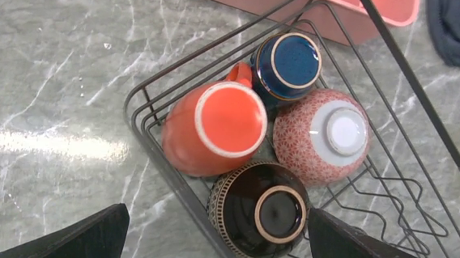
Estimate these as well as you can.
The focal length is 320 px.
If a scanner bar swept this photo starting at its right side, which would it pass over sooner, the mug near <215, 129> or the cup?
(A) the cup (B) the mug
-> (A) the cup
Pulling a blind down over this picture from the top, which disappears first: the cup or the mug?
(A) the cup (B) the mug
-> (A) the cup
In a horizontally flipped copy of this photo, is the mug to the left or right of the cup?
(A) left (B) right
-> (B) right
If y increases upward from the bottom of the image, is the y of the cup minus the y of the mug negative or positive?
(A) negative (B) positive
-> (B) positive
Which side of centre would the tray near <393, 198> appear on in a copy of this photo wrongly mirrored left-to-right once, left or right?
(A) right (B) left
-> (B) left
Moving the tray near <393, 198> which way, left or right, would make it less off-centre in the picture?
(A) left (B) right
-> (A) left
